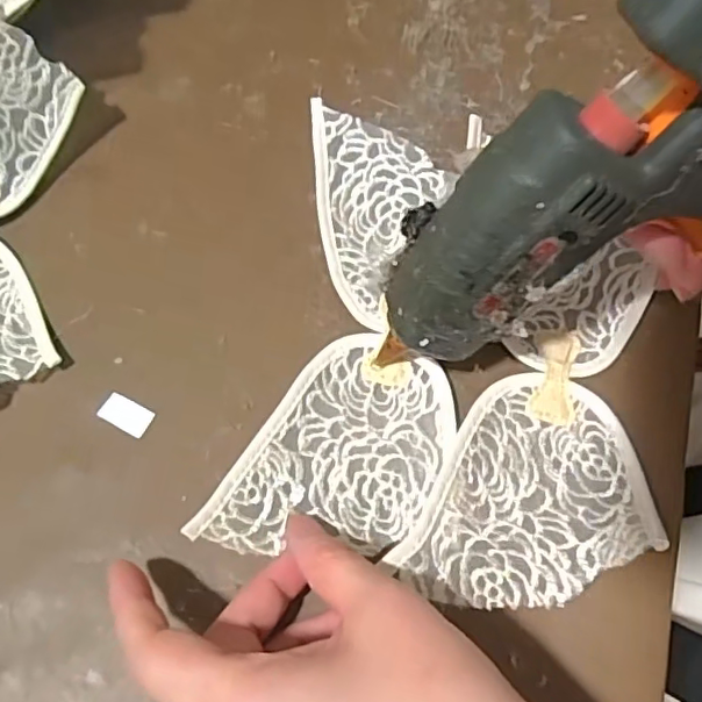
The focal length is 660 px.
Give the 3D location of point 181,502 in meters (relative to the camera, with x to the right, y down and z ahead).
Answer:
(-0.069, 0.062, 0.271)

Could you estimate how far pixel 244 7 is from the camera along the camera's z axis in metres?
0.39

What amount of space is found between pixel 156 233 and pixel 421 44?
0.19 metres

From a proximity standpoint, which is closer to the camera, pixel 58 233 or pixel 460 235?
pixel 460 235

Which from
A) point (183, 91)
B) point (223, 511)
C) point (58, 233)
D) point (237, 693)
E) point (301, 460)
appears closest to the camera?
point (237, 693)

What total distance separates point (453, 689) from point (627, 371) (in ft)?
0.57

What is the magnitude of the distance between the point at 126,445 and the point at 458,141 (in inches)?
8.93

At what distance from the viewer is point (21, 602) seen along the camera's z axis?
0.26 meters

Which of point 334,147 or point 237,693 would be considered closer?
point 237,693

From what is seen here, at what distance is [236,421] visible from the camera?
286 millimetres

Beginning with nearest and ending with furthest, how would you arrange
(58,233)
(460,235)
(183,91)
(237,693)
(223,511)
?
1. (237,693)
2. (460,235)
3. (223,511)
4. (58,233)
5. (183,91)

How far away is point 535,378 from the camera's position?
29.4 centimetres

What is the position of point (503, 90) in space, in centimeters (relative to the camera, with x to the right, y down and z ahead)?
(8.5, -14.4, 36.8)

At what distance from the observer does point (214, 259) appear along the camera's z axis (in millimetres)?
320

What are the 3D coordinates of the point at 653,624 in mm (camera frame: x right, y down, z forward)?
(118, 107, 259)

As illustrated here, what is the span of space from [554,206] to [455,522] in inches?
4.87

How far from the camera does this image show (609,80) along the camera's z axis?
37.7 cm

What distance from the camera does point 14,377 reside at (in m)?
0.28

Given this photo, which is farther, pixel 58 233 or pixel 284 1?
pixel 284 1

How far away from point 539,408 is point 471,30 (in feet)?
0.76

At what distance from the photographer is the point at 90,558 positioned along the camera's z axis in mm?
264

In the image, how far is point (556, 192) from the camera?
0.668 feet

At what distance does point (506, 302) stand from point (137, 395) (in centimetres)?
16.2
